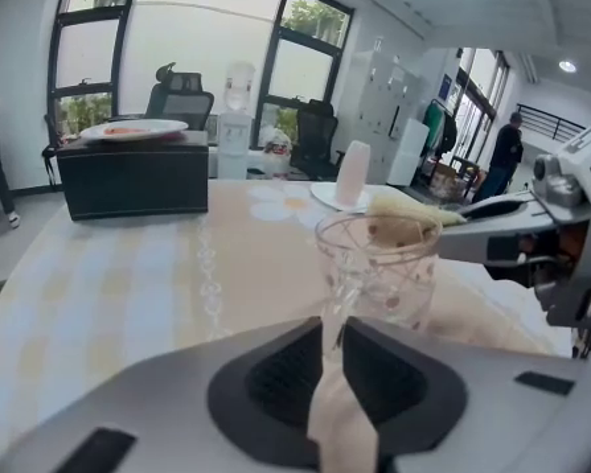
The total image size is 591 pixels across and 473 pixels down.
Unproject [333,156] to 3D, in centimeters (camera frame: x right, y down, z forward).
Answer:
(43.7, -95.3, 221.5)

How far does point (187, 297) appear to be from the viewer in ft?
0.561

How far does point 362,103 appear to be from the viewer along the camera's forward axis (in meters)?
1.805

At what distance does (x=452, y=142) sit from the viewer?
2412 millimetres

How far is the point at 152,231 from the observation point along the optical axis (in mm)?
233

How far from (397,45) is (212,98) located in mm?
2442

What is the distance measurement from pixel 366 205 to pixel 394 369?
0.375 metres

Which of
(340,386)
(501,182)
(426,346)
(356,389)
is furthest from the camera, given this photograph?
(501,182)

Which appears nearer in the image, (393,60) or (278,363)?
(278,363)

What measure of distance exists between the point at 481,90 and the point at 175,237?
17.716ft

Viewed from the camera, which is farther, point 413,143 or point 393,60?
point 413,143

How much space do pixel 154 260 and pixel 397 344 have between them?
22.9 centimetres

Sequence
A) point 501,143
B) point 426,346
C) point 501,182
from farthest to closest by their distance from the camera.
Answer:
point 501,182 → point 501,143 → point 426,346

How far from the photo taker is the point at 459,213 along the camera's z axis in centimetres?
15.5

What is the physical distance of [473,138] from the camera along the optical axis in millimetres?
2949

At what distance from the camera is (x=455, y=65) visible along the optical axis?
197.0cm

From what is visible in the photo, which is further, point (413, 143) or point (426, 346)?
point (413, 143)

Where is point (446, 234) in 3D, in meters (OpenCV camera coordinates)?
(0.118, 0.000, 0.130)

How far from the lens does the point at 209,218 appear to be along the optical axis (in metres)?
0.278

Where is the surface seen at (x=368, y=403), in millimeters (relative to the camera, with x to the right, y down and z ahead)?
(33, 86, 81)

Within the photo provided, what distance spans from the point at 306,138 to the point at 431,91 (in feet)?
7.448

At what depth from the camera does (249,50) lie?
169.6cm

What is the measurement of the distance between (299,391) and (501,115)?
6.027 m
